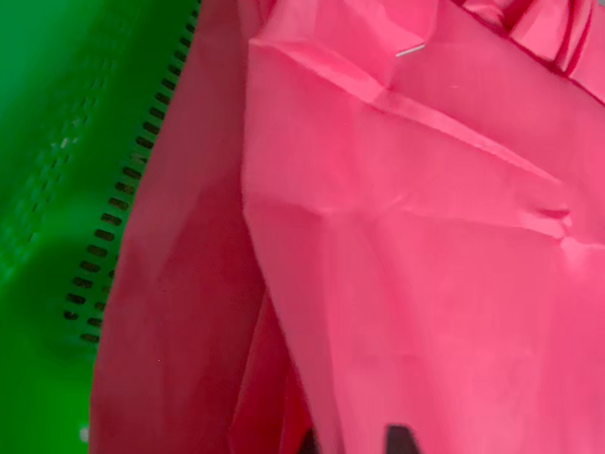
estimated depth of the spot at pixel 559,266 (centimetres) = 15.6
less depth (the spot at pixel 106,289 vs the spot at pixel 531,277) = spot at pixel 531,277
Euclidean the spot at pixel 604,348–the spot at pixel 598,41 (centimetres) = 12.2
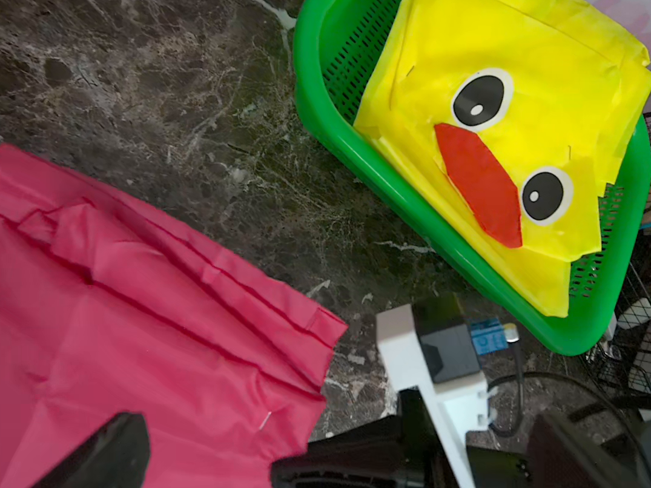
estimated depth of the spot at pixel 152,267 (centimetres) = 23.6
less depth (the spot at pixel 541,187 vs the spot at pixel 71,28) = spot at pixel 71,28
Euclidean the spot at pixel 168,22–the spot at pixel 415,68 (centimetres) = 19.3
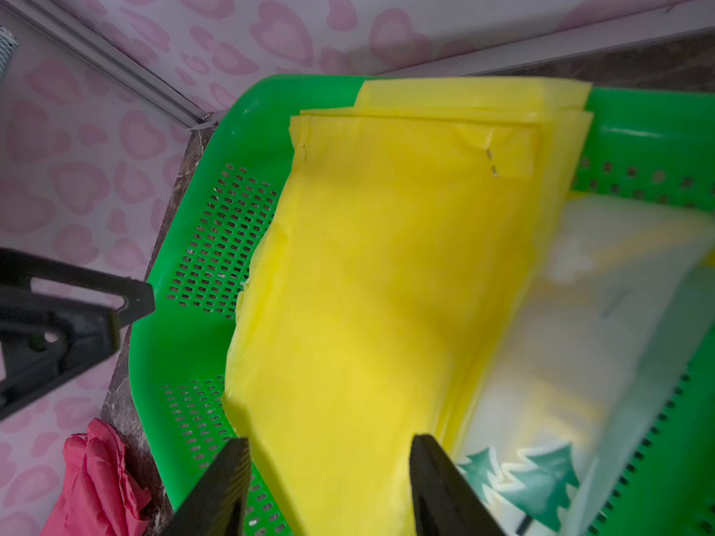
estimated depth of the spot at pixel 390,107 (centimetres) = 17.0
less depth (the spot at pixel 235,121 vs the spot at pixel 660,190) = spot at pixel 660,190
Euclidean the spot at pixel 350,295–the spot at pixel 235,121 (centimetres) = 18.4
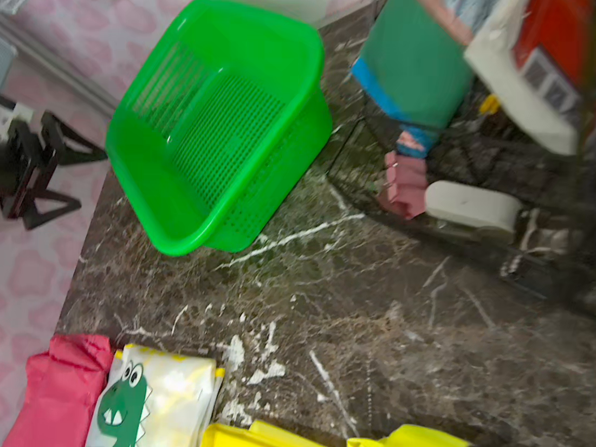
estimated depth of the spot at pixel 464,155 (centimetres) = 34.3
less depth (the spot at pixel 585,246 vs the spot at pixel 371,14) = spot at pixel 585,246
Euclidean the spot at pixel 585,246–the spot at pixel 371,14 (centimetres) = 36.0
